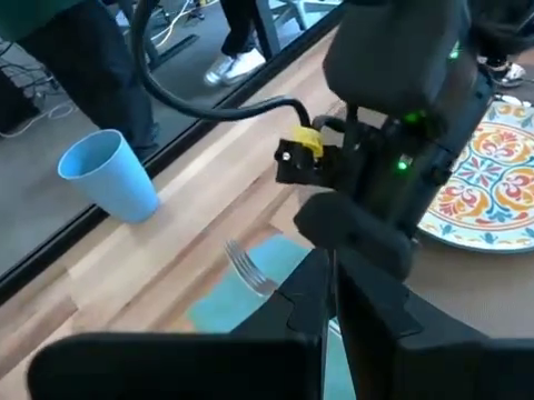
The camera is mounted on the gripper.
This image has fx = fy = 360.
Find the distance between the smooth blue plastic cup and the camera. The estimated depth of the smooth blue plastic cup from the camera is 17.0 inches.
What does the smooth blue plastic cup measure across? To grasp the smooth blue plastic cup, the gripper must open about 2.9 inches.
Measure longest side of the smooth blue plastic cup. The physical length of the smooth blue plastic cup comes to roughly 4.8 inches.
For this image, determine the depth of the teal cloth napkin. Along the camera's viewing axis, the teal cloth napkin is 13.7 inches out.
